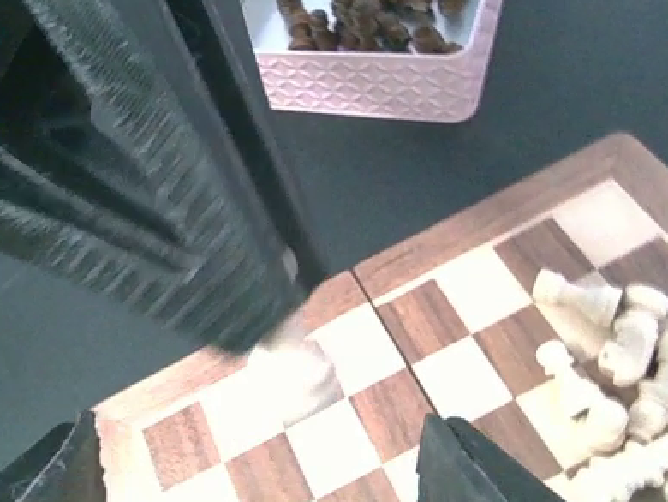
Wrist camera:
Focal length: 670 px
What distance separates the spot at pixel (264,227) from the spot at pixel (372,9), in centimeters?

Best guess: 30.2 centimeters.

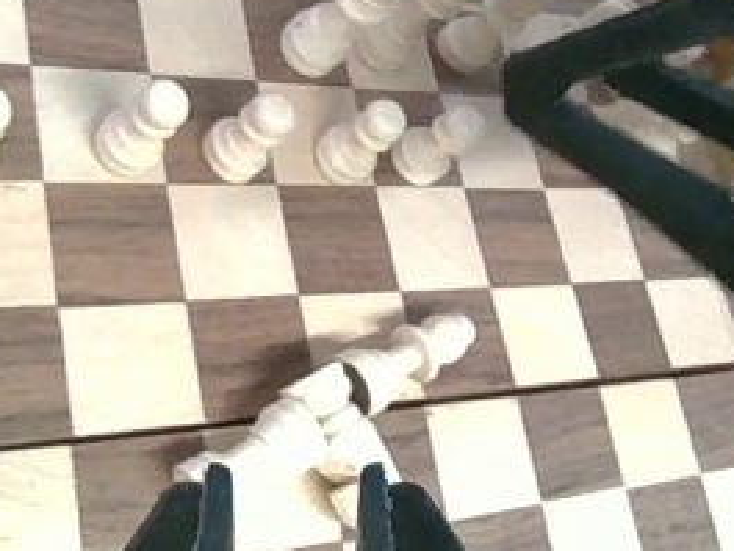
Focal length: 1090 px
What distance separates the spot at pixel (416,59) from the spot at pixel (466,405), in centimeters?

Best guess: 10.2 centimeters.

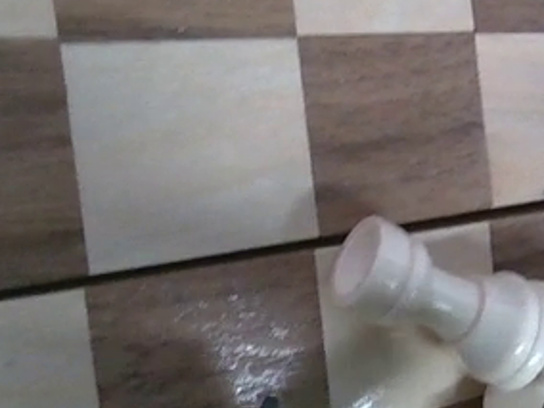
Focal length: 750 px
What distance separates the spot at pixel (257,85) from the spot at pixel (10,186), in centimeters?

Best guess: 3.3 centimeters.

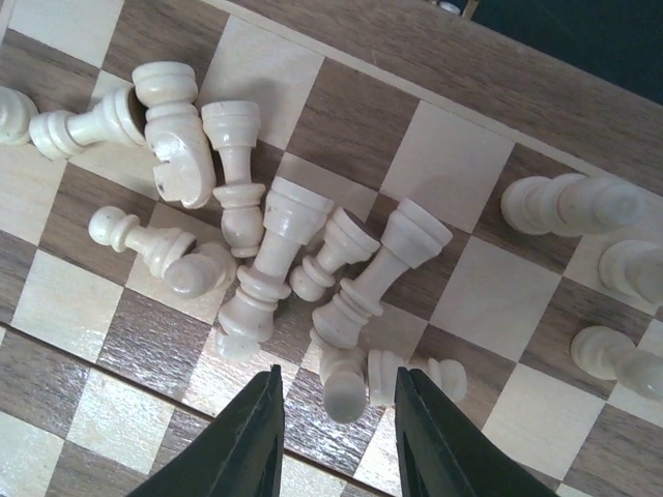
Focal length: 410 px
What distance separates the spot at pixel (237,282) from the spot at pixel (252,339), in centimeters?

Best guess: 2.1 centimeters.

